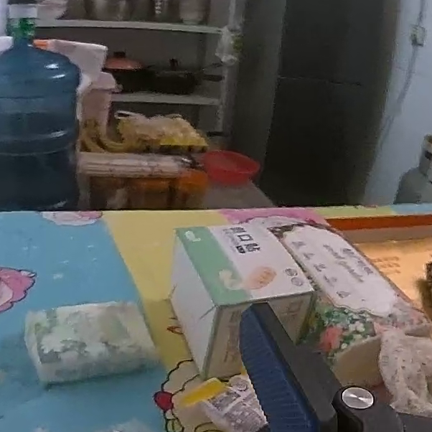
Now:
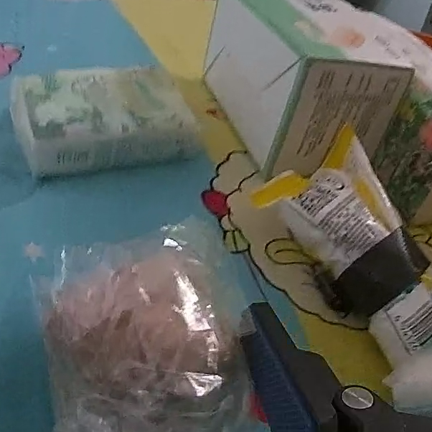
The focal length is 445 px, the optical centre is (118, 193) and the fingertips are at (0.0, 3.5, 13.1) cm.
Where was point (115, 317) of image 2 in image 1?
out of view
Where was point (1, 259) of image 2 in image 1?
out of view
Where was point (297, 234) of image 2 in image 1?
[213, 421]
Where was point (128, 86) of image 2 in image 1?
[106, 320]
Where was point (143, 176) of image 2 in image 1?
[114, 383]
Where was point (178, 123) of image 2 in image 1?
[138, 348]
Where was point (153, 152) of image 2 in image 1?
[122, 367]
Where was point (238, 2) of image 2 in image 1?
[184, 251]
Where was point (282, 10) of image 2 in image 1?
[213, 259]
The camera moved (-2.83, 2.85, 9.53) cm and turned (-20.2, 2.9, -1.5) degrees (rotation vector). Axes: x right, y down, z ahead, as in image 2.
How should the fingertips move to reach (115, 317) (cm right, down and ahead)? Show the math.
In image 1: out of view, so can't triangulate
Estimated depth ≈ 10.6 cm
Right of the camera = (x − centre x) × depth / focal length = (115 − 118) × 10.6 / 445 = -0.1 cm
Down from the camera = (y − centre y) × depth / focal length = (317 − 193) × 10.6 / 445 = 3.0 cm
Offset = (right, down, depth) − fingertips = (-0.1, 3.0, 10.6) − (0.0, 3.5, 13.1) = (-0.1, -0.5, -2.5) cm
Would the fingertips close on that exact spot? maybe
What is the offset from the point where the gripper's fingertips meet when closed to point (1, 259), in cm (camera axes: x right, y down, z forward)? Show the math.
In image 1: out of view, so can't triangulate
Estimated depth ≈ 15.2 cm
Right of the camera = (x − centre x) × depth / focal length = (1 − 118) × 15.2 / 445 = -4.0 cm
Down from the camera = (y − centre y) × depth / focal length = (259 − 193) × 15.2 / 445 = 2.3 cm
Offset = (right, down, depth) − fingertips = (-4.0, 2.3, 15.2) − (0.0, 3.5, 13.1) = (-4.0, -1.2, 2.1) cm
Would the fingertips close on that exact spot? no
